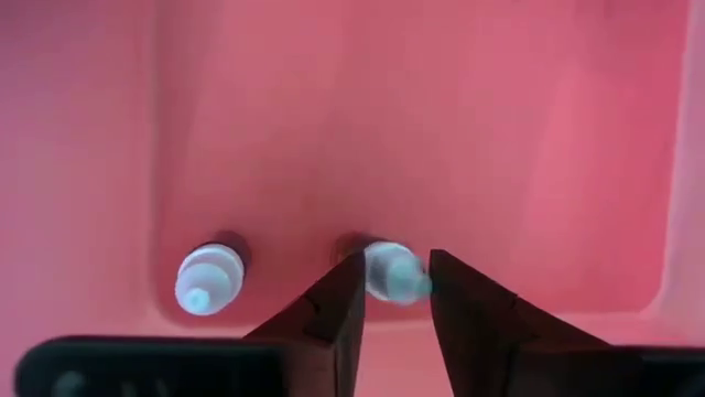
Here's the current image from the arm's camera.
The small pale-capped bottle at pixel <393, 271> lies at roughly 9.6 cm from the camera.
